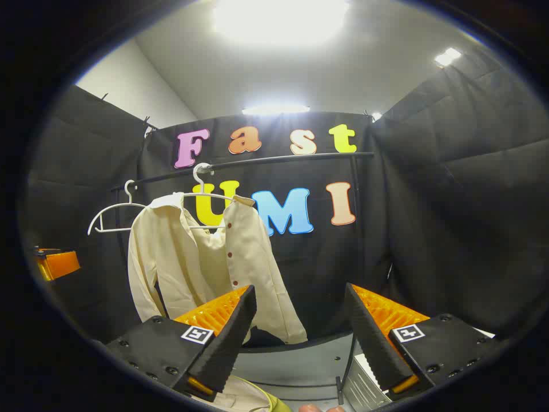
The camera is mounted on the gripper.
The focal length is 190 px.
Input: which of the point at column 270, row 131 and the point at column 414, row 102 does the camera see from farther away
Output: The point at column 270, row 131 lies farther out.
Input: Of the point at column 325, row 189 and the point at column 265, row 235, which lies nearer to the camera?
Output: The nearer one is the point at column 265, row 235.
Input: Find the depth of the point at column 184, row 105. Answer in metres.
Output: The camera is 2.211 metres from the point at column 184, row 105.
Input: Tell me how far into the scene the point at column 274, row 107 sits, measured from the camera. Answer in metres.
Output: 2.625 metres, roughly.
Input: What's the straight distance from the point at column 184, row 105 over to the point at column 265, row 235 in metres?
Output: 2.892 metres
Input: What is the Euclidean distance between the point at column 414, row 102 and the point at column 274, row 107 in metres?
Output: Close to 2.444 metres.
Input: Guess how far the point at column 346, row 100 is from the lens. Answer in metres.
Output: Approximately 2.366 metres.
